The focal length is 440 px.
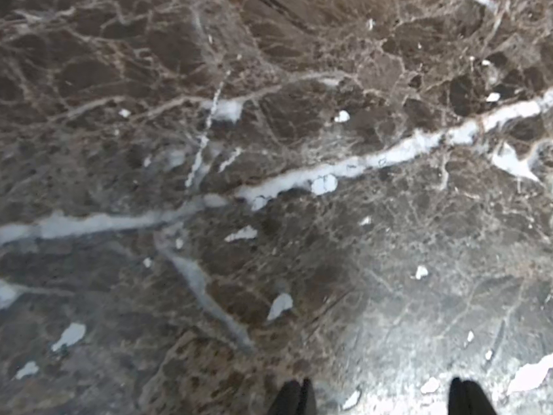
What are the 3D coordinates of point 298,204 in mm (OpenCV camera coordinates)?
(8, -1, 139)

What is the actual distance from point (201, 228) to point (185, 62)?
0.05m

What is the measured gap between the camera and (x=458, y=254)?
0.14m

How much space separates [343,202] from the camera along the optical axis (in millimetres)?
139

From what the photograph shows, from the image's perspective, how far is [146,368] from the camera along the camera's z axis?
5.49 inches

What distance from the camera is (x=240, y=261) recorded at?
0.14m

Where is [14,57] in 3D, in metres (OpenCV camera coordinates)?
(-0.068, -0.039, 0.135)

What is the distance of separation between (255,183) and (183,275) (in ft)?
0.10

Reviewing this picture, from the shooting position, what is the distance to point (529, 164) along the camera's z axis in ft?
0.46

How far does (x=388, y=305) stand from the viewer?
14.1cm

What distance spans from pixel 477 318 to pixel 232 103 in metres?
0.10

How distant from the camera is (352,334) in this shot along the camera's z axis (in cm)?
14.1

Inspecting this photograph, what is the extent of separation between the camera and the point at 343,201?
13.9 centimetres

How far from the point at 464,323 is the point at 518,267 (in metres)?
0.03

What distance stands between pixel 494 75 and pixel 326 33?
6.1 cm

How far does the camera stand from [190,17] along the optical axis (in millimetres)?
136

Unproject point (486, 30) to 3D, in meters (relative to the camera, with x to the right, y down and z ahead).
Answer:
(0.074, -0.058, 0.139)

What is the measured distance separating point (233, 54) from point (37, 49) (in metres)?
0.05
